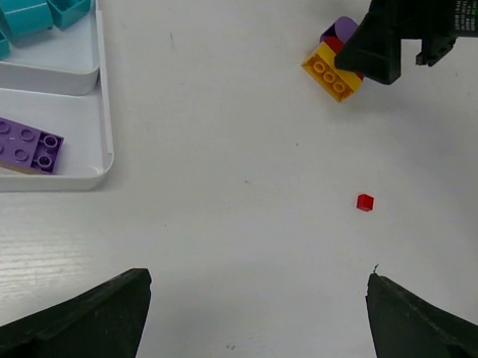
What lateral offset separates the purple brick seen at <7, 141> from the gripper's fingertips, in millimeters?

Left: 186 millimeters

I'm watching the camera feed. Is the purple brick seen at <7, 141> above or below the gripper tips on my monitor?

Above

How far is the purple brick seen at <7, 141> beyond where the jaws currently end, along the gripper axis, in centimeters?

15.1 centimeters

